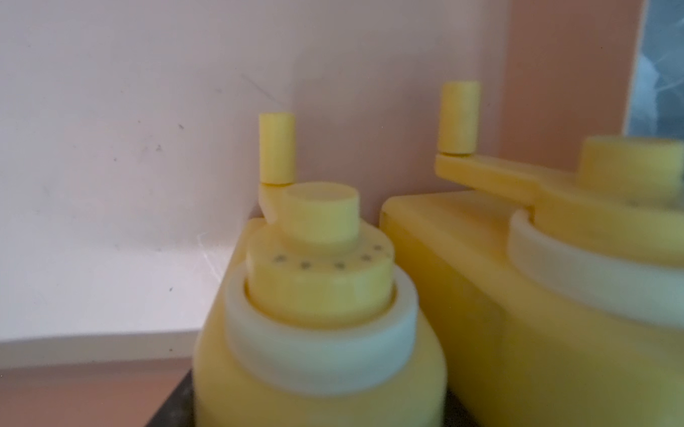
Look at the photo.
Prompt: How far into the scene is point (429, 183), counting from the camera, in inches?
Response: 5.1 in.

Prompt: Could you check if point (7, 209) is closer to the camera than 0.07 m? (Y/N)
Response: N.

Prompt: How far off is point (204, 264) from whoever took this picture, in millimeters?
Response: 127 mm.

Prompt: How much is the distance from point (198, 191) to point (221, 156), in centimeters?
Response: 1.5 cm.

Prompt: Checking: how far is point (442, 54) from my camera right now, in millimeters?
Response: 115 mm.

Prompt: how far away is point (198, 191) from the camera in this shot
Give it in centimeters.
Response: 11.8 cm.

